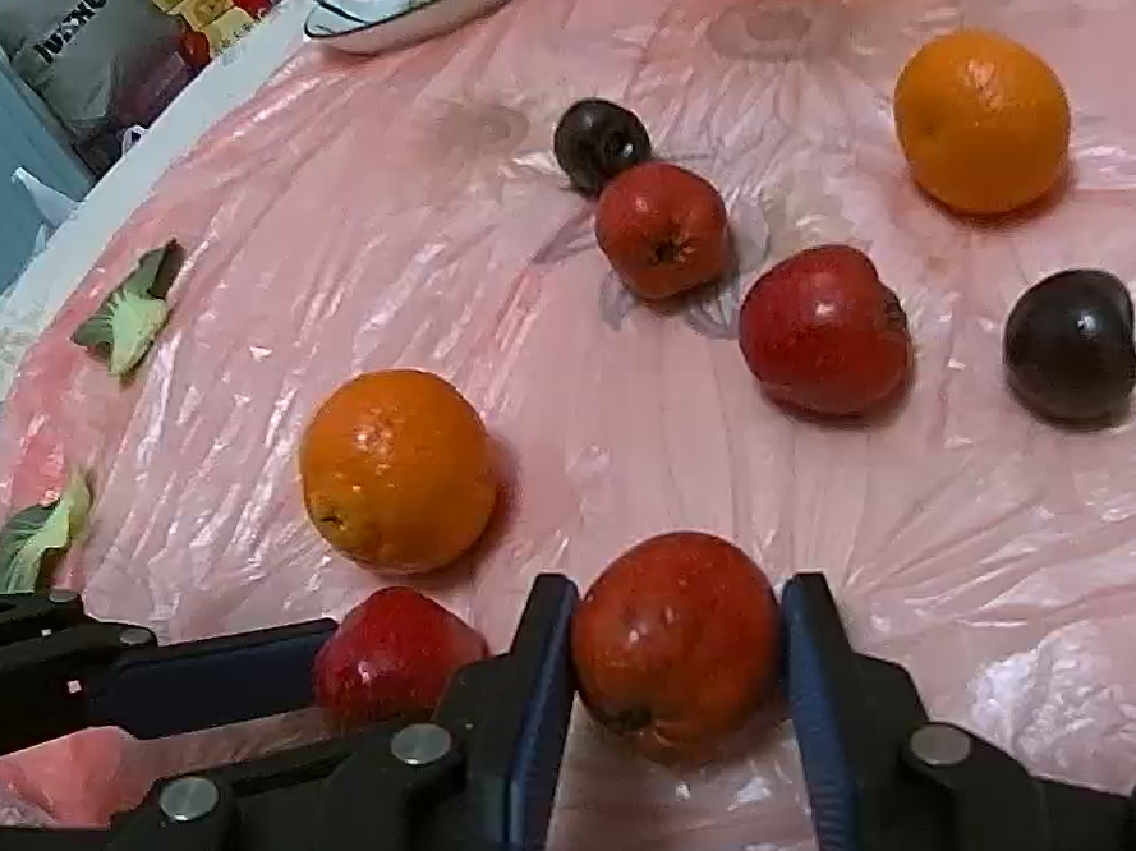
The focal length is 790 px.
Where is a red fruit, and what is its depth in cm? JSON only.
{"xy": [676, 640], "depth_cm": 10.0}
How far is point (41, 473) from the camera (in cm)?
21.9
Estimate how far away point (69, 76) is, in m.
0.996
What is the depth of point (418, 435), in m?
0.149
